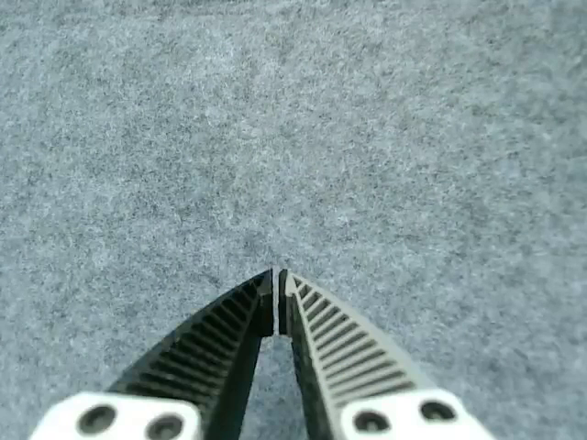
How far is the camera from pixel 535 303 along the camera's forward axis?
125 mm

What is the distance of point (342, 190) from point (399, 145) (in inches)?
0.98

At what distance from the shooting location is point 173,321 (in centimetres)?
15.7

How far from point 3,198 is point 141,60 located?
0.089 metres

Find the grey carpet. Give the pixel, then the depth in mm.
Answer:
(275, 137), 157 mm

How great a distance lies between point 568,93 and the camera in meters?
0.132

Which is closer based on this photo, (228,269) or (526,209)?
(526,209)

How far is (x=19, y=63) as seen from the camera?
0.655 ft

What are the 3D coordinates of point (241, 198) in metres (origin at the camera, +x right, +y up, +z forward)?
(-0.020, 0.008, 0.157)

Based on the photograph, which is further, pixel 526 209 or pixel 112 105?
pixel 112 105

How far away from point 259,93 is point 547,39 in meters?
0.101

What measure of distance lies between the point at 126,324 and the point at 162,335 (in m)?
0.016

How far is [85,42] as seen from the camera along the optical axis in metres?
0.191

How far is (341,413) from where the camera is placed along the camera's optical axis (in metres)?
0.072

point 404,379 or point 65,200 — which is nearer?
point 404,379

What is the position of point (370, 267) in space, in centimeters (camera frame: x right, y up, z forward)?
(2.6, -1.6, 14.0)

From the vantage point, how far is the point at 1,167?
0.626 feet

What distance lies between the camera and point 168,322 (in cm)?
15.7
